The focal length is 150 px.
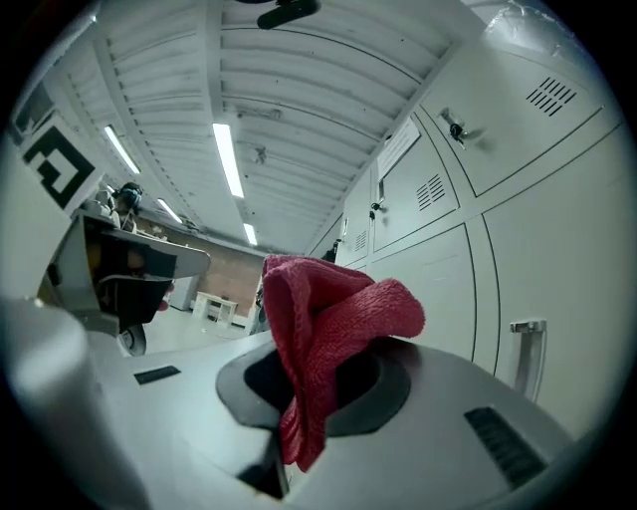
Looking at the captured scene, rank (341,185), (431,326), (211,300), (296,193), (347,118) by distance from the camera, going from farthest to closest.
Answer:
(211,300) → (296,193) → (341,185) → (347,118) → (431,326)

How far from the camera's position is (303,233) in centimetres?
368.0

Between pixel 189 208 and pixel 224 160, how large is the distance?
3085mm

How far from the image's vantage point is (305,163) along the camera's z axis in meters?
1.825

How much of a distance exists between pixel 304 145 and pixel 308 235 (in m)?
2.355

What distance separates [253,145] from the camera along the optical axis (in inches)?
64.70

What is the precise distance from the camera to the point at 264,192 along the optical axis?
8.268 feet

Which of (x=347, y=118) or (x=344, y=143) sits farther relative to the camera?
(x=344, y=143)

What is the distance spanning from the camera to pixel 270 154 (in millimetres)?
1760

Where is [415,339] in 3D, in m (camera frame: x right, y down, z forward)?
(0.162, 0.145, 0.203)

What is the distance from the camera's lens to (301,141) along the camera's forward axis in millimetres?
1526

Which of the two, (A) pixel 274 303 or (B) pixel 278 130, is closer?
(A) pixel 274 303

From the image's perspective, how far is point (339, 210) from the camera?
2.364 metres

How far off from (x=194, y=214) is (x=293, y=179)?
11.720ft

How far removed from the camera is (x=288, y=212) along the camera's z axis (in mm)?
2973

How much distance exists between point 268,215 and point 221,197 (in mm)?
1081

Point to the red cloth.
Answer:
(328, 329)

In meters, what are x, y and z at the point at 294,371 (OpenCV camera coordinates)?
(-0.012, 0.060, 0.063)
